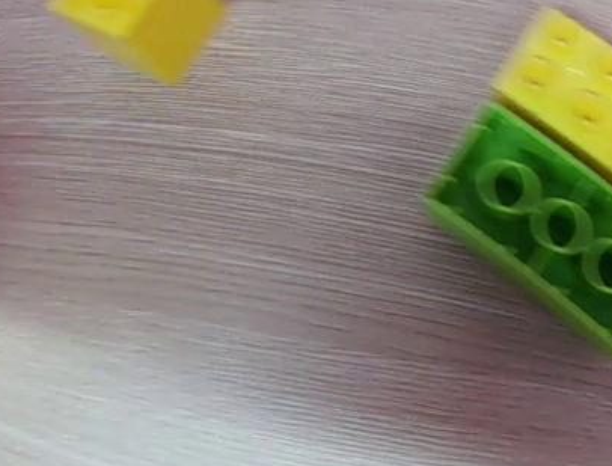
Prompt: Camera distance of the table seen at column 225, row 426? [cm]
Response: 17.3 cm

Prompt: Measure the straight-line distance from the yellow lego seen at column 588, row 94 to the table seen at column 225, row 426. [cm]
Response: 13.5 cm

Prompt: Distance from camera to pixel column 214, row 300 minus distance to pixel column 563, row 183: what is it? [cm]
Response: 3.1 cm

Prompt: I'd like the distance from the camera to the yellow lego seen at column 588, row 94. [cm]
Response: 14.9 cm

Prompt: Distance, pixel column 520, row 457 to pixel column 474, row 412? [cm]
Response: 1.8 cm

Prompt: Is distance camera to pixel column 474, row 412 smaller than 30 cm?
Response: yes

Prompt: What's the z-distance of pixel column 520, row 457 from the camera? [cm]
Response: 15.5 cm

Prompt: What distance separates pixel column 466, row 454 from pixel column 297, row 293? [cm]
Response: 6.4 cm

